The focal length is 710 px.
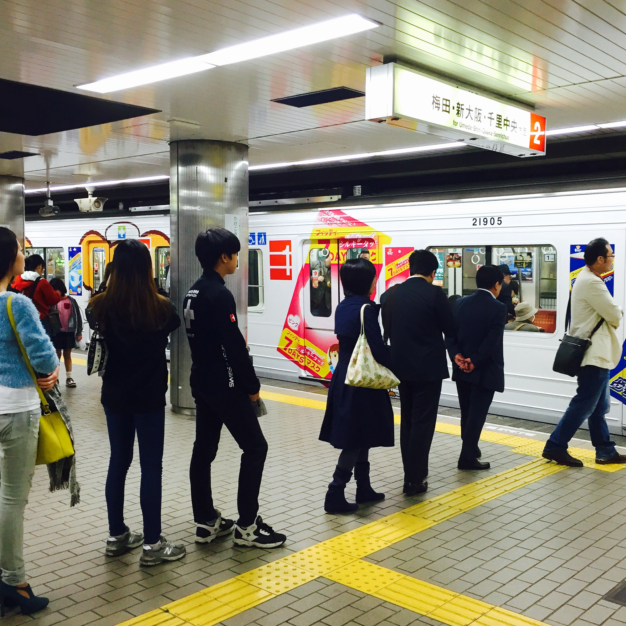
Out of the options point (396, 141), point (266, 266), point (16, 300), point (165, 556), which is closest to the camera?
point (16, 300)

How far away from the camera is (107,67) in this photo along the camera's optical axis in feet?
16.6

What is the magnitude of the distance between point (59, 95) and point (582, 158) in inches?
252

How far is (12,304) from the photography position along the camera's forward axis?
3320mm

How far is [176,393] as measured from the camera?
26.5 ft

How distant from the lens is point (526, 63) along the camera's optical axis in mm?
4941

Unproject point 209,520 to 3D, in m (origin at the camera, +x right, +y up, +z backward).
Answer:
(-0.63, -1.26, -4.32)

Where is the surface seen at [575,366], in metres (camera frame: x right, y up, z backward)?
(2.15, -0.44, -5.82)

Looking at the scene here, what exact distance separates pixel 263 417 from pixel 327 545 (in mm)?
3753

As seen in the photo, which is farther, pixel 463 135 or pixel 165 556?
pixel 463 135

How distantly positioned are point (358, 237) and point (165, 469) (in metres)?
4.50

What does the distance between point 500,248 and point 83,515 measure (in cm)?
527

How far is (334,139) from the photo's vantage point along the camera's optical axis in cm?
796

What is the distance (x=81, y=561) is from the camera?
407 cm

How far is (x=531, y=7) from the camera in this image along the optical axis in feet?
12.7

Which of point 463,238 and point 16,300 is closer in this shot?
point 16,300

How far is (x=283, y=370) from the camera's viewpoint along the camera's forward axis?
10.5 m

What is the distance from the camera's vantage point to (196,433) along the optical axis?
4.31 meters

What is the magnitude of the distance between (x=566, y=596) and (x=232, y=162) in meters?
5.84

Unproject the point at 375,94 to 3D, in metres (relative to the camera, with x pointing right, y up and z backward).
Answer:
(0.41, 1.44, -4.70)

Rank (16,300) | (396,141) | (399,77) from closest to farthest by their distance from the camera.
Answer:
1. (16,300)
2. (399,77)
3. (396,141)

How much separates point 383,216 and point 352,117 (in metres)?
2.49
